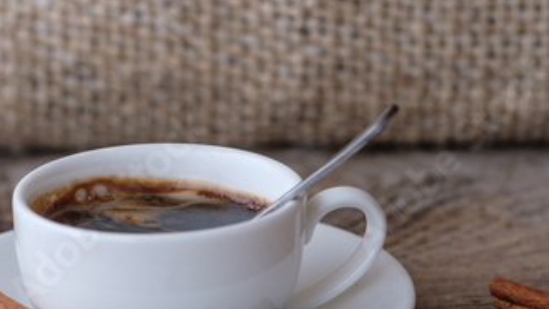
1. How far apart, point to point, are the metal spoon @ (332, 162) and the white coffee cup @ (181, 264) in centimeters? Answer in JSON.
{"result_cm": 5.9}
